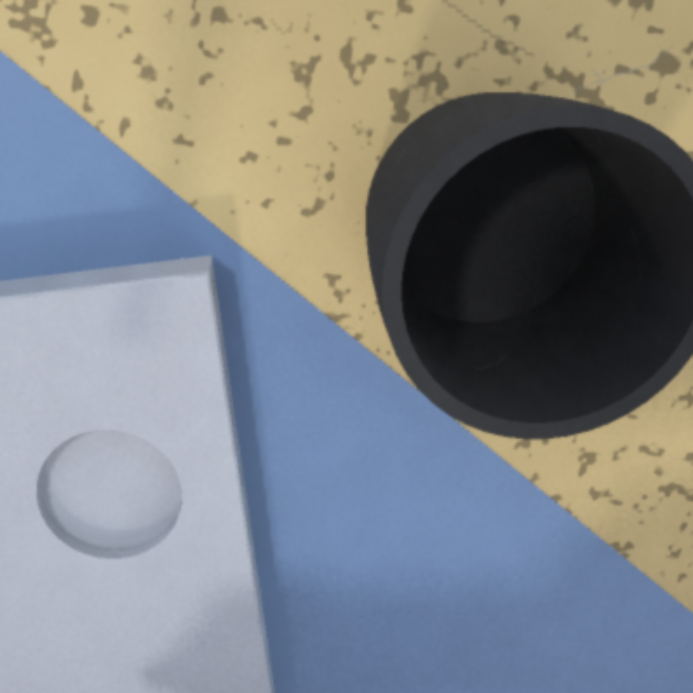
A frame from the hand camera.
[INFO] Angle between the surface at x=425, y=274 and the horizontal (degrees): 0
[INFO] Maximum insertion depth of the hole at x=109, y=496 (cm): 0.4
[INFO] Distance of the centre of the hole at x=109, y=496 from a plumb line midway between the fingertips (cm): 4.4
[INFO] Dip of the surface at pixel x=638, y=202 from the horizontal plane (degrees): 87
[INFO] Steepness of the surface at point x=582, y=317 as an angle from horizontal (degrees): 86
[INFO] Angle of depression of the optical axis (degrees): 70
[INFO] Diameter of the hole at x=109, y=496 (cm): 2.7
